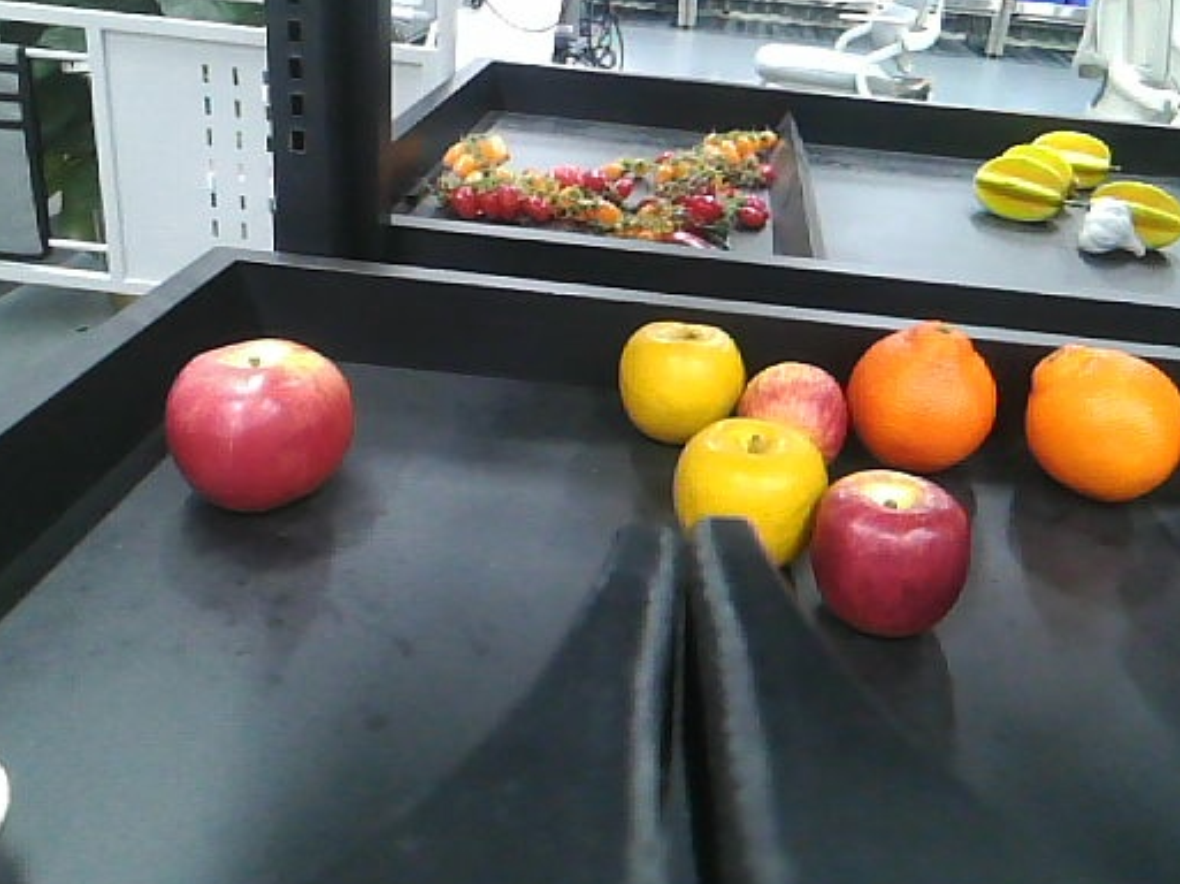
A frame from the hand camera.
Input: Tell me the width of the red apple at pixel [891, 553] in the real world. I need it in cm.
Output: 7.7 cm
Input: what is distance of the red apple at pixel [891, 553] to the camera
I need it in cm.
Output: 55.3 cm
